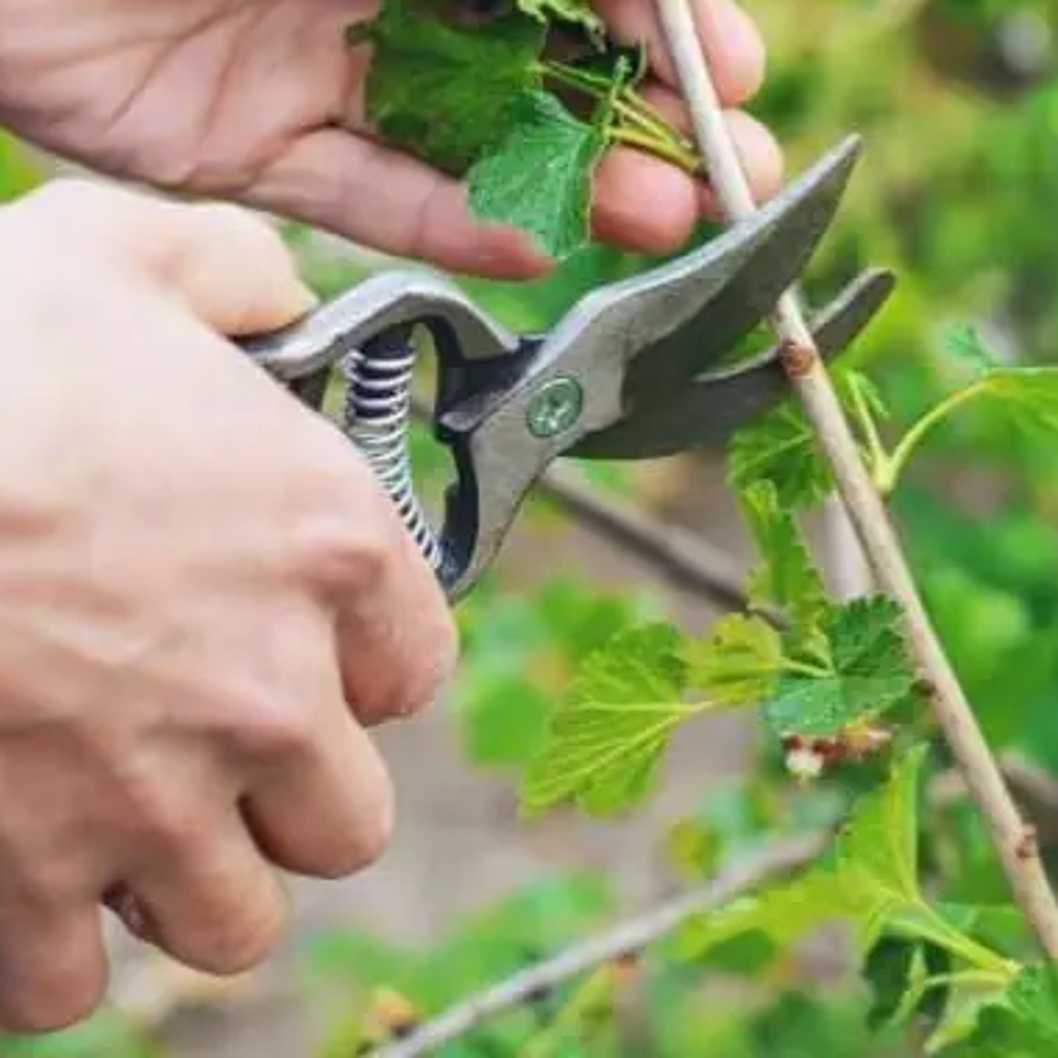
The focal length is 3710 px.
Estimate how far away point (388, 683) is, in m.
0.585
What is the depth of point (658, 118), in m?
0.639
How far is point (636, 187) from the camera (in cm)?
66.6
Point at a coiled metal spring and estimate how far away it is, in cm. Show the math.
Pixel: (388, 427)
Edge pixels: (368, 341), (432, 569)
Size in the image = √((432 - 368)² + (569 - 341)²) = 237 px
True size ≈ 3.9 cm
Distance from the camera = focal length × true size / size in the image = 3710 × 3.9 / 237 = 61.1 cm
